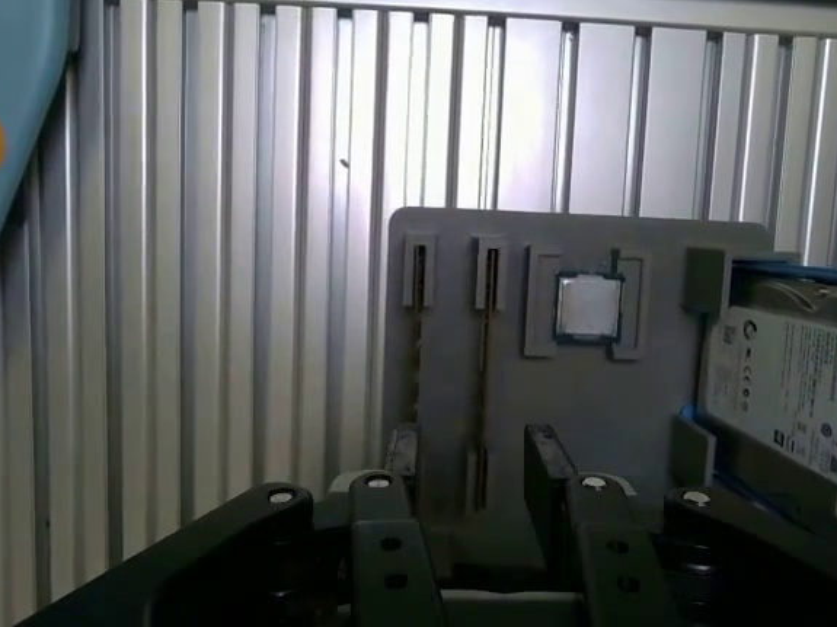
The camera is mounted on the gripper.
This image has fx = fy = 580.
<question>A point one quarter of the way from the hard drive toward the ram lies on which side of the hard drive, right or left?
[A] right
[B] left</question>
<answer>B</answer>
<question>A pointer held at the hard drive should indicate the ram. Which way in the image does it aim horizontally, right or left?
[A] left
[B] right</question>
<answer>A</answer>
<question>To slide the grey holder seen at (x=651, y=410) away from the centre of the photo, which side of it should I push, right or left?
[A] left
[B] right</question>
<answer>A</answer>
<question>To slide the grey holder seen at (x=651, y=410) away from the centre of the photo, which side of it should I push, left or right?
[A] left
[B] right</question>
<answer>A</answer>
